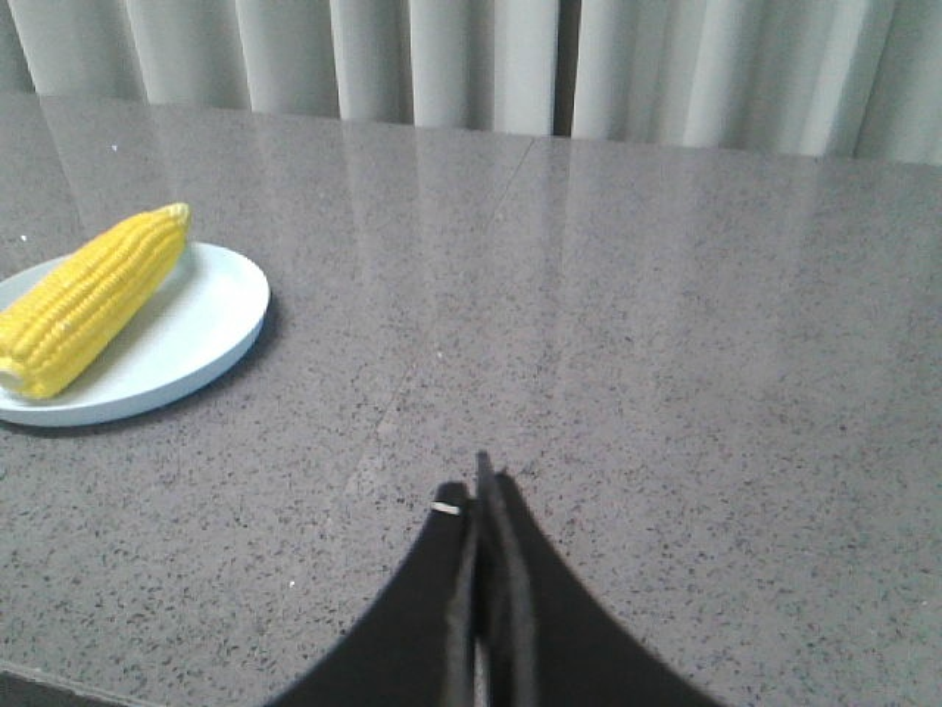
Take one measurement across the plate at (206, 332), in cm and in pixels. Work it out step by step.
True span ≈ 15.7 cm
Edge pixels: (53, 426), (258, 268)
Span in pixels = √((258 - 53)² + (426 - 268)²) = 259 px
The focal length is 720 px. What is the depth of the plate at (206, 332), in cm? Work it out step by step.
Distance = focal length × true span / span in pixels = 720 × 15.7 / 259 = 43.6 cm
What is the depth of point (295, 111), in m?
0.842
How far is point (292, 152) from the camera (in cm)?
72.7
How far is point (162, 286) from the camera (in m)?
0.498
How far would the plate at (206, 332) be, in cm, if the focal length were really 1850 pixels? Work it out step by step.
Distance = focal length × true span / span in pixels = 1850 × 15.7 / 259 = 112.1 cm
